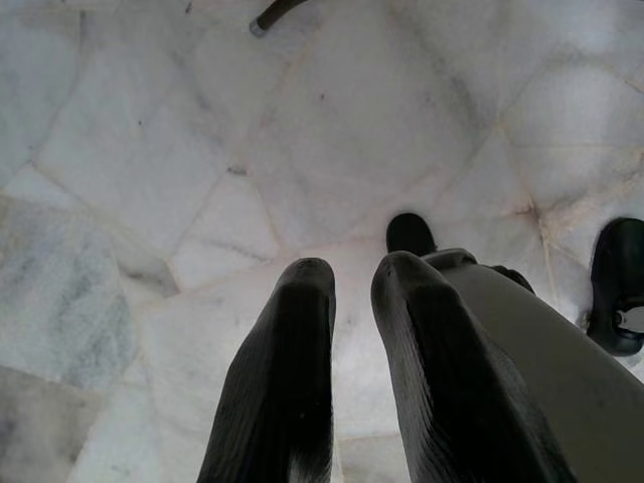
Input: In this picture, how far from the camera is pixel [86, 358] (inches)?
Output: 29.2
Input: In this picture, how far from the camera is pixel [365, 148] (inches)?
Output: 25.0
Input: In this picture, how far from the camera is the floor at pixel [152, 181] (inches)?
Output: 27.4
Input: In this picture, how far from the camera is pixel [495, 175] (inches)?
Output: 24.0
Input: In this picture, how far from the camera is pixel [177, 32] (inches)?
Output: 26.3
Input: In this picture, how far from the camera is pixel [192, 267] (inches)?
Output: 27.3
